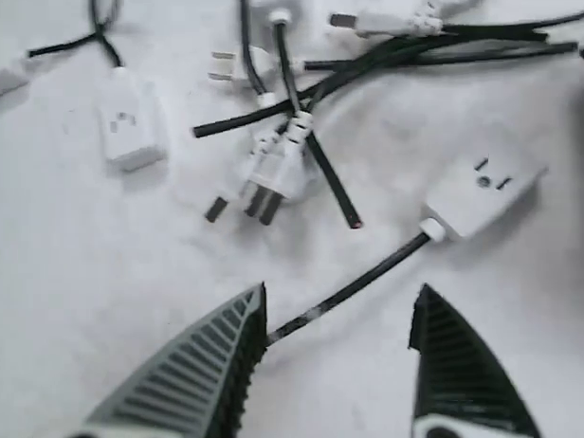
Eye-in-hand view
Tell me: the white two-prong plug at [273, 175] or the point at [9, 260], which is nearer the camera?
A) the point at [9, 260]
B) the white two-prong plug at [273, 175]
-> B) the white two-prong plug at [273, 175]
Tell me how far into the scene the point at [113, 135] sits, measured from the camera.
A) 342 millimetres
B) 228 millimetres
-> B) 228 millimetres
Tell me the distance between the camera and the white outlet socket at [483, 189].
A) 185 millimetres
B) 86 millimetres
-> A) 185 millimetres
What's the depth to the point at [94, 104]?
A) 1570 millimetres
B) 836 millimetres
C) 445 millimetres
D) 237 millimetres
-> D) 237 millimetres
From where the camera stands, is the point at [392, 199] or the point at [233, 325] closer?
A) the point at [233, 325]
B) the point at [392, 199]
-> A) the point at [233, 325]
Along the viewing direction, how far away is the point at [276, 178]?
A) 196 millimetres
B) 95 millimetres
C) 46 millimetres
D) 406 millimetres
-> A) 196 millimetres
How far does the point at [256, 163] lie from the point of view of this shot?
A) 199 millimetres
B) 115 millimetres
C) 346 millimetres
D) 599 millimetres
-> A) 199 millimetres
